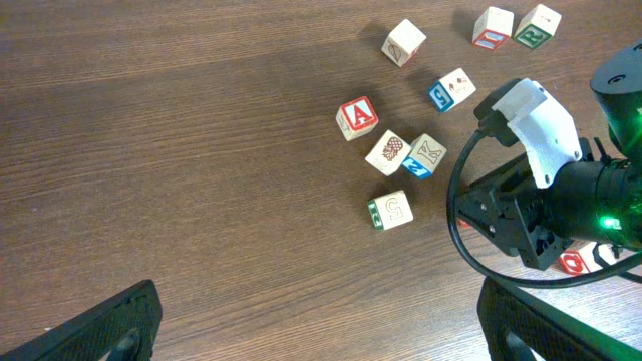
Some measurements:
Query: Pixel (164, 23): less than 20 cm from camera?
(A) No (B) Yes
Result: (A)
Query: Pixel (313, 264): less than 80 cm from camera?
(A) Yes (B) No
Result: (A)
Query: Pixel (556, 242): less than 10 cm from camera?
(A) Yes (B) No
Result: (B)
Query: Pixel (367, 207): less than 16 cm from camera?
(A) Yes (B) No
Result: (B)
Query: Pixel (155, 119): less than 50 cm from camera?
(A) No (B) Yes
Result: (B)
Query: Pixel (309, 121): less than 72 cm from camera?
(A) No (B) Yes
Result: (B)
